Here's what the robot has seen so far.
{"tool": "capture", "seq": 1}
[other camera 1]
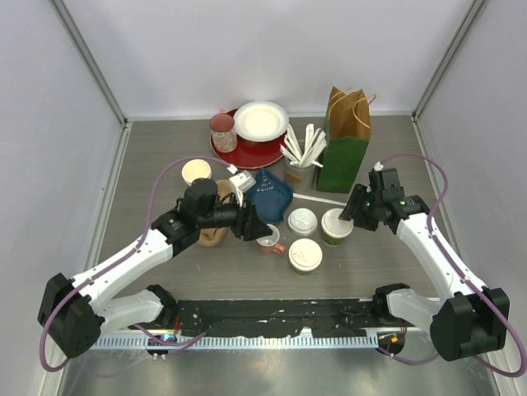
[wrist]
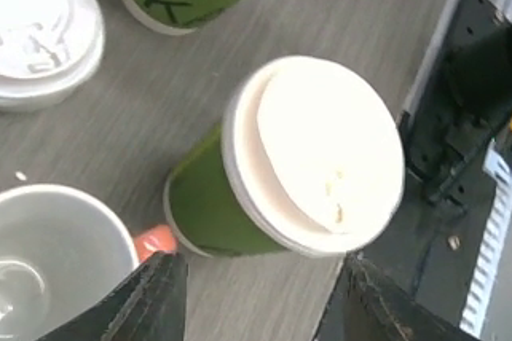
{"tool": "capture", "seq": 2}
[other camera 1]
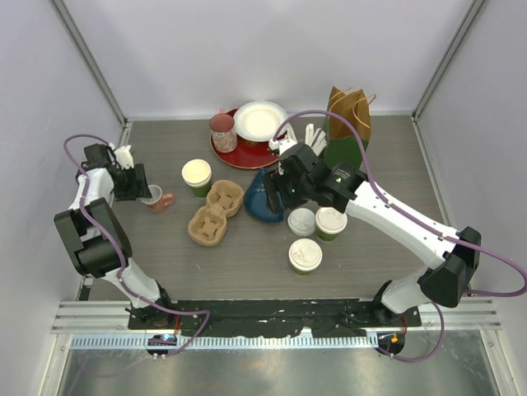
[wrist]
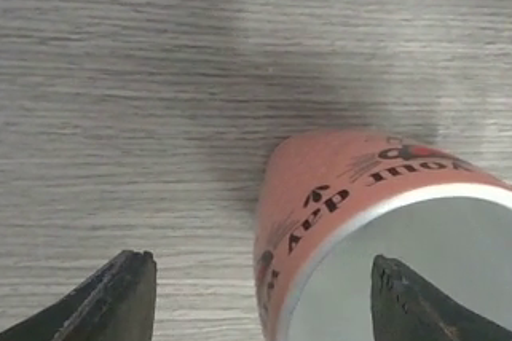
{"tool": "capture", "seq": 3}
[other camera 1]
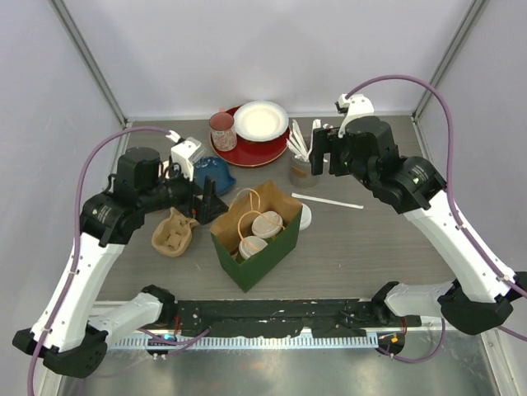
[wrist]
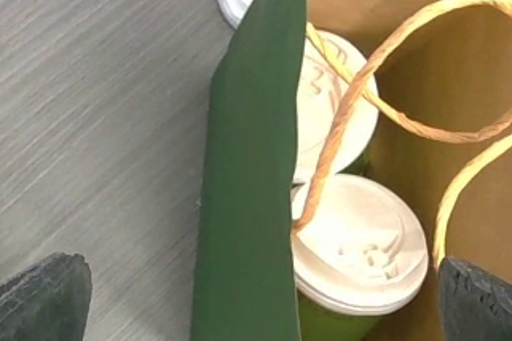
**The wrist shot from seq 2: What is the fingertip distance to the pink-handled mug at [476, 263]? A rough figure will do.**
2 in.

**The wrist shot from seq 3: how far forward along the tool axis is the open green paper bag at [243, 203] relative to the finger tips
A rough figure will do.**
4 in.

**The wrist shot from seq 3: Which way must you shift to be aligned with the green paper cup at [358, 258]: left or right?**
Right.

